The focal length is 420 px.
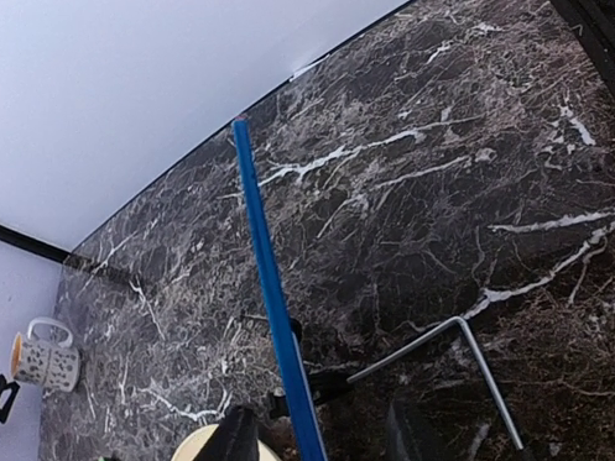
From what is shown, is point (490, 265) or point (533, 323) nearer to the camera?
point (533, 323)

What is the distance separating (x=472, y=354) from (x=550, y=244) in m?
0.08

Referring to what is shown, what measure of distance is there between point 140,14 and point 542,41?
0.43m

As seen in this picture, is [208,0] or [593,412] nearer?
[593,412]

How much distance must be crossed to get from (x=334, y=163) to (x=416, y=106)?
0.09 meters

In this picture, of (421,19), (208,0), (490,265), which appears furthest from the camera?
(208,0)

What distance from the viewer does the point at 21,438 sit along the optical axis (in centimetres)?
73.3

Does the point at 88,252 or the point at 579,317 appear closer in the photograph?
the point at 579,317

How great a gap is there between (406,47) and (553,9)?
14.9 centimetres

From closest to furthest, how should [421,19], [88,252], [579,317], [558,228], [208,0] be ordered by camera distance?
1. [579,317]
2. [558,228]
3. [421,19]
4. [208,0]
5. [88,252]

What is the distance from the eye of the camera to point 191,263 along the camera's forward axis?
504 millimetres

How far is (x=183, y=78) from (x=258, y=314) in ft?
1.09

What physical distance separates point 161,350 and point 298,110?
330 mm

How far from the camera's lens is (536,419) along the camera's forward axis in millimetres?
201

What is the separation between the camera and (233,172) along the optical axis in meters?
0.51

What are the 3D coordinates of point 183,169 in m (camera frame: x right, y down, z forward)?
(-0.185, -0.089, 0.612)

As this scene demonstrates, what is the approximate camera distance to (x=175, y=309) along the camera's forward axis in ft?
1.62

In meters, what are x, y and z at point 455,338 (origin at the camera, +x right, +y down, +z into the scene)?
(0.094, 0.070, 0.255)

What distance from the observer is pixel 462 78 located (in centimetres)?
31.8

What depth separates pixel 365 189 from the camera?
35.2cm

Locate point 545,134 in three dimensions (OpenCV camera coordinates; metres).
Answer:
(0.163, -0.065, 0.254)

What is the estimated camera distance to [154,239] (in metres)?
0.60

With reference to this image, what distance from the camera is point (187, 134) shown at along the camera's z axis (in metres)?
0.62
